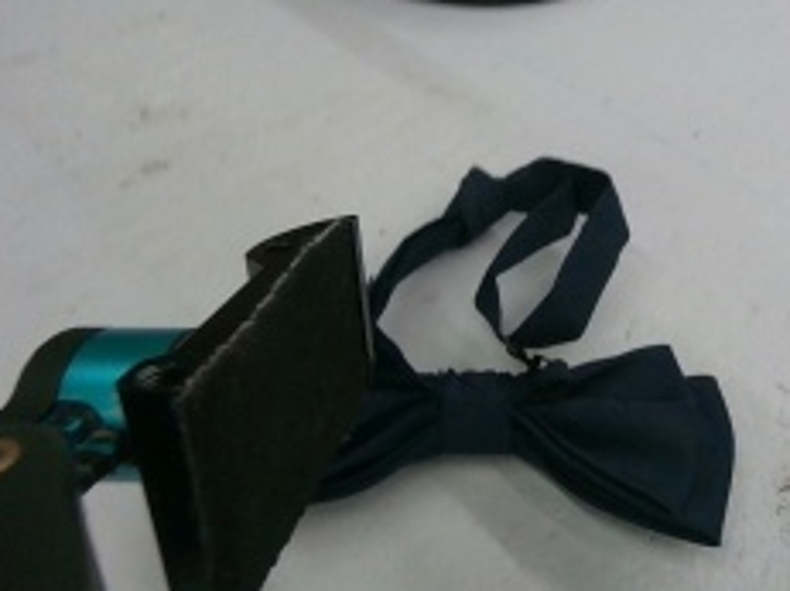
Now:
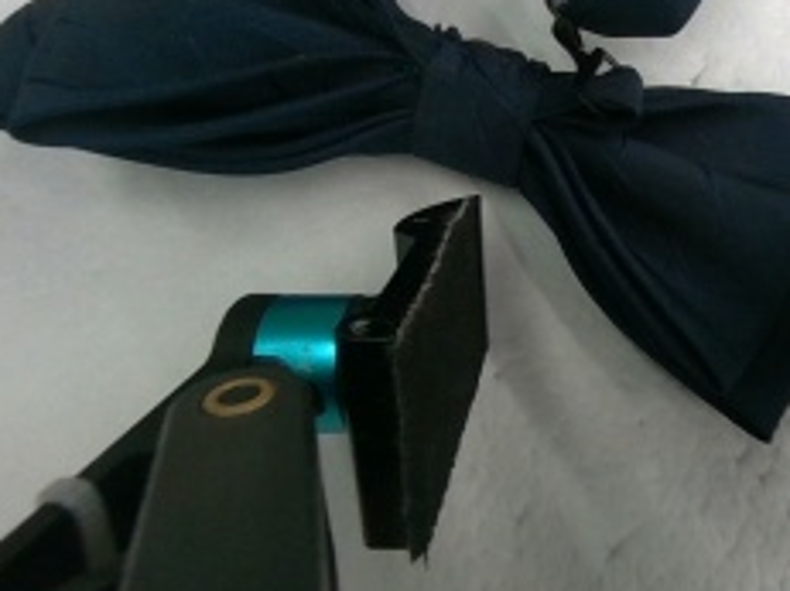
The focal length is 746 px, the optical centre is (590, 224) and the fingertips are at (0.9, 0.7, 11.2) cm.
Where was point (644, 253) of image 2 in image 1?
[607, 459]
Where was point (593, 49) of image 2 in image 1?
[533, 356]
